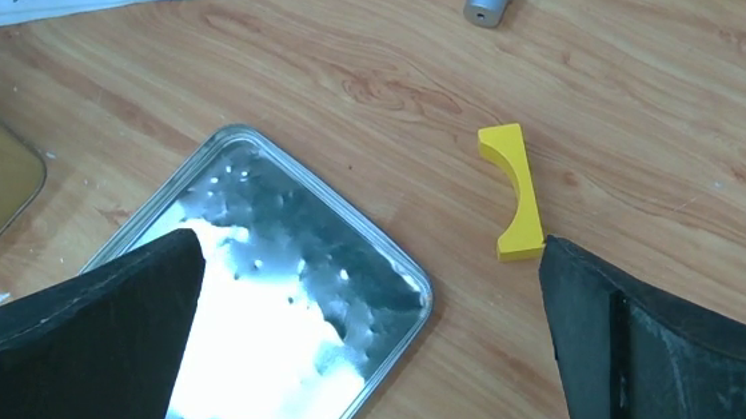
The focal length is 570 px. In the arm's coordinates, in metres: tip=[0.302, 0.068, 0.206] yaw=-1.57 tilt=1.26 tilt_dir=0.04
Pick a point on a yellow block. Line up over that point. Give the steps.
Yellow block: at (502, 139)
Spot straight below the gripper: (421, 331)
Gap right in the picture ≈ 0.050 m
Gap up in the picture ≈ 0.105 m
Picture right, in the arm's axes = (cos(yaw), sin(yaw)) = (cos(-1.57), sin(-1.57)) = (0.001, -1.000)
Picture up, in the arm's axes = (-sin(yaw), cos(yaw)) = (1.000, 0.001)
Move = gap right × picture right + gap up × picture up = 0.050 × (0.001, -1.000) + 0.105 × (1.000, 0.001) = (0.105, -0.050) m
New position = tip + move = (0.302, 0.068) + (0.105, -0.050) = (0.407, 0.018) m
Distance to move = √(0.105² + (-0.050)²) = 0.116 m
Lined up to begin with (within 0.02 m)? 0.116 ≥ 0.02, so no
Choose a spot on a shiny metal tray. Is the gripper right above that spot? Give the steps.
Shiny metal tray: at (316, 294)
Spot straight below the gripper: (421, 331)
Gap right in the picture ≈ -0.062 m
Gap up in the picture ≈ 0.023 m
Picture right, in the arm's axes = (cos(yaw), sin(yaw)) = (cos(-1.57), sin(-1.57)) = (0.001, -1.000)
Picture up, in the arm's axes = (-sin(yaw), cos(yaw)) = (1.000, 0.001)
Move = gap right × picture right + gap up × picture up = -0.062 × (0.001, -1.000) + 0.023 × (1.000, 0.001) = (0.023, 0.062) m
New position = tip + move = (0.302, 0.068) + (0.023, 0.062) = (0.325, 0.130) m
Distance to move = √(0.023² + 0.062²) = 0.066 m
Lined up (within 0.02 m)? 0.066 ≥ 0.02, so no
